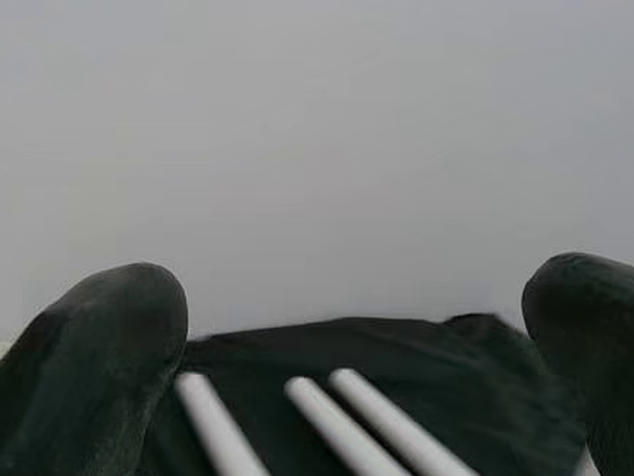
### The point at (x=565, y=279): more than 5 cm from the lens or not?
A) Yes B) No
A)

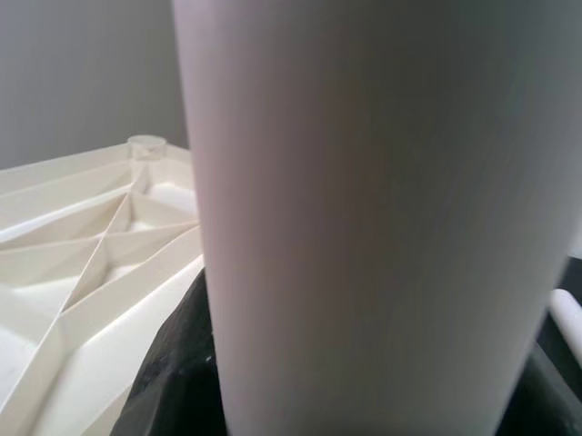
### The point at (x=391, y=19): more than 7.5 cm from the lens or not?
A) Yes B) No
B)

